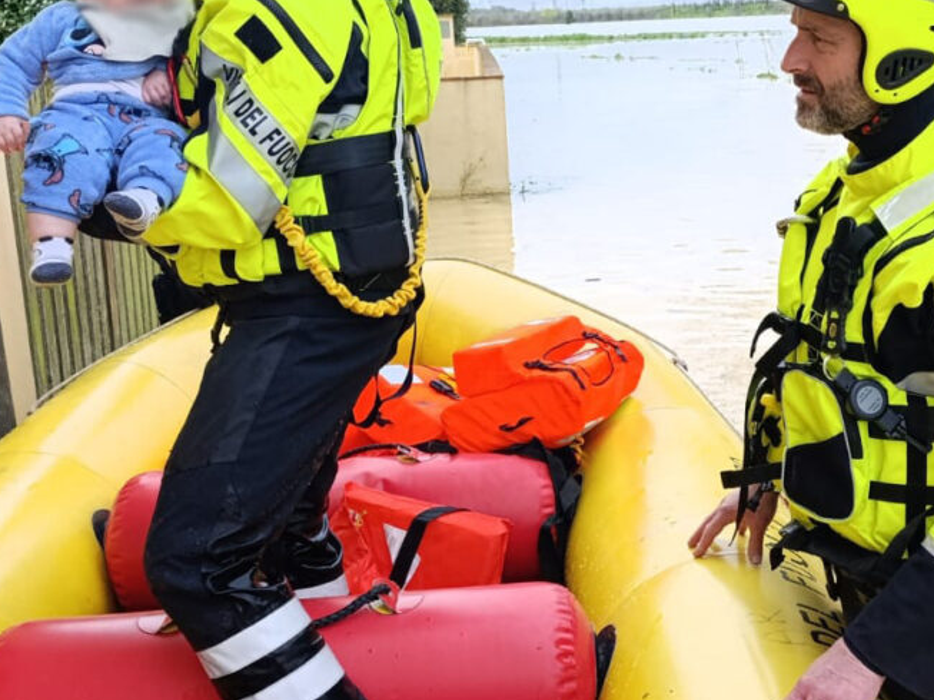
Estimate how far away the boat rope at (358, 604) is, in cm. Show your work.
Opposite edges: (313, 621), (393, 598)
Physical size: about 16.3 cm
Size in pixels = sqrt((393 - 313)^2 + (621 - 598)^2) = 83 px
Focal length: about 1220 px
Distance = focal length * physical size / size in pixels = 1220 * 16.3 / 83 = 239.6 cm
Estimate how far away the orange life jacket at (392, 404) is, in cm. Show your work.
Opposite edges: (357, 399), (455, 398)
Physical size: about 31.6 cm
Size in pixels = sqrt((455 - 357)^2 + (399 - 398)^2) = 98 px
Distance = focal length * physical size / size in pixels = 1220 * 31.6 / 98 = 393.4 cm
